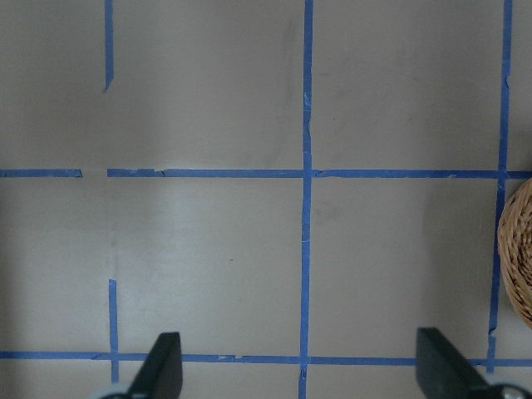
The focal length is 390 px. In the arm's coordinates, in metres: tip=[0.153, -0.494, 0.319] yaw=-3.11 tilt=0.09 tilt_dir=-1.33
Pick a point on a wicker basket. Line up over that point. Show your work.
Wicker basket: pixel (517, 258)
Spot straight below the gripper: (285, 243)
Gap right in the picture ≈ 0.243 m
Gap up in the picture ≈ -0.012 m
Picture right, in the arm's axes = (cos(yaw), sin(yaw)) = (cos(-3.11), sin(-3.11)) = (-1.000, -0.032)
Picture up, in the arm's axes = (-sin(yaw), cos(yaw)) = (0.032, -1.000)
Move = gap right · picture right + gap up · picture up = 0.243 · (-1.000, -0.032) + (-0.012) · (0.032, -1.000) = (-0.243, 0.004) m
Target = tip + move = (0.153, -0.494) + (-0.243, 0.004) = (-0.090, -0.490) m
Distance to move = √((-0.243)² + 0.004²) = 0.243 m
Lined up to begin with (within 0.02 m)? 0.243 ≥ 0.02, so no
